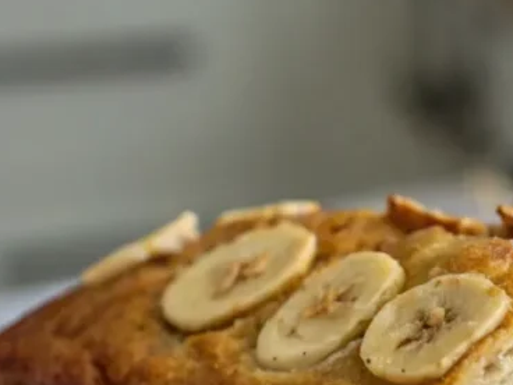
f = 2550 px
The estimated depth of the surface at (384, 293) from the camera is 45 centimetres.
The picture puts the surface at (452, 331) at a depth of 43 centimetres.
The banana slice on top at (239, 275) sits 47 centimetres from the camera.
